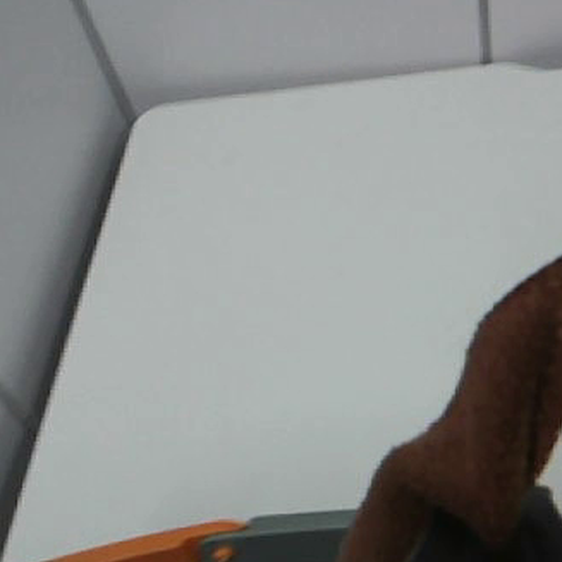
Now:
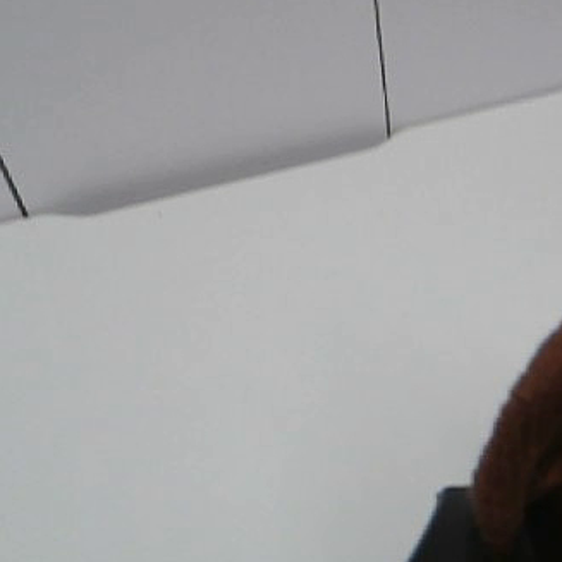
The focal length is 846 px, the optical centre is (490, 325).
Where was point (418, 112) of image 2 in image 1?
out of view
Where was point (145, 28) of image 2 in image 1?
out of view
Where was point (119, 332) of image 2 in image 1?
out of view
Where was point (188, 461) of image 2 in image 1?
out of view
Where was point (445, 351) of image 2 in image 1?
out of view
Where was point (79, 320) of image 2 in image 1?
[542, 171]
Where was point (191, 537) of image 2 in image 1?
out of view
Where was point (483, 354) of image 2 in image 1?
out of view
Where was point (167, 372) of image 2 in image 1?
out of view
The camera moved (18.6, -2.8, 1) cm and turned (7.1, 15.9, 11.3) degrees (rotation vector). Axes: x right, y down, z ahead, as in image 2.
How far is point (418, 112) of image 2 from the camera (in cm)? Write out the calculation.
In image 1: out of view, so can't triangulate
Depth by eye: about 103.3 cm
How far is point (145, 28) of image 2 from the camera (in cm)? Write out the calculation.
In image 1: out of view, so can't triangulate
Depth by eye: about 83.3 cm
